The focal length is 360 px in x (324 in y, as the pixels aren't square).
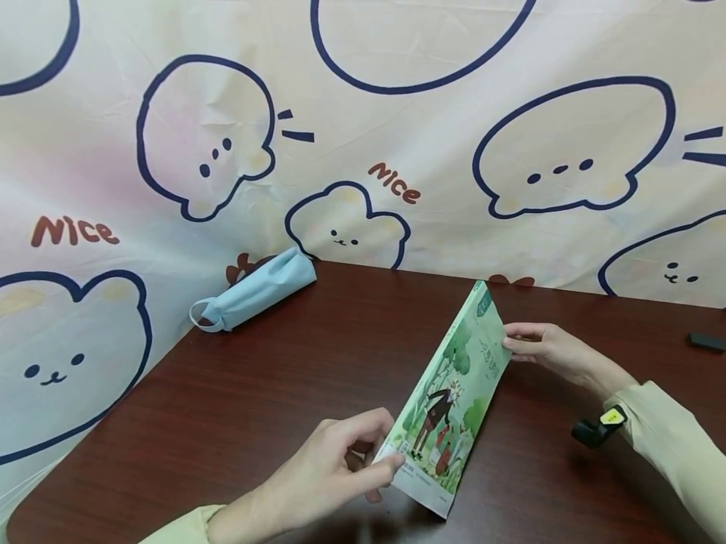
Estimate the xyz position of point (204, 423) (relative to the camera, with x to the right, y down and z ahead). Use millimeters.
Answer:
(-212, 228, 506)

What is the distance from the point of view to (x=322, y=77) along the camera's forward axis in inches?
20.59

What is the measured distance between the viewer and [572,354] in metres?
0.425

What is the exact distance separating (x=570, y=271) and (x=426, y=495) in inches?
20.01

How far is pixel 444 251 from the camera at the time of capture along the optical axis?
2.283ft

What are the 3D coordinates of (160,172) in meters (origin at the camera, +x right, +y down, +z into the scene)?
(-0.269, -0.147, 0.506)

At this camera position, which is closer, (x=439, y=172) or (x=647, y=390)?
(x=647, y=390)

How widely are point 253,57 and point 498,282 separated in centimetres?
60.0

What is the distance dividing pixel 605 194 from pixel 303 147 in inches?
19.82

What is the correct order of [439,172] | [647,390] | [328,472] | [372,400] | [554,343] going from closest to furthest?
[328,472] → [647,390] → [554,343] → [372,400] → [439,172]

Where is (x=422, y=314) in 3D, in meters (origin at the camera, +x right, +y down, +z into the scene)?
(0.110, 0.087, 0.662)

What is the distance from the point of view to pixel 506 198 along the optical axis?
59.0 cm

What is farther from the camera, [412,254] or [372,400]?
[412,254]

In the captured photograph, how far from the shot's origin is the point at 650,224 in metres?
0.547

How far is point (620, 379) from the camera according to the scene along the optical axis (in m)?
0.395

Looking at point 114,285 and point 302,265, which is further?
point 302,265

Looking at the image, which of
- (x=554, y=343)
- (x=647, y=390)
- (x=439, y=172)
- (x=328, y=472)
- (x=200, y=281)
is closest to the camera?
(x=328, y=472)

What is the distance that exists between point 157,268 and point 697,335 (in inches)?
33.75

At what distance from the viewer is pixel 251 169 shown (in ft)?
2.200

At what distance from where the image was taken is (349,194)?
2.184 feet

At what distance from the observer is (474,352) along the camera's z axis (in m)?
0.407

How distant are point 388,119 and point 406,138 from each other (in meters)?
0.041

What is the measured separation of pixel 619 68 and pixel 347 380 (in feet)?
1.942
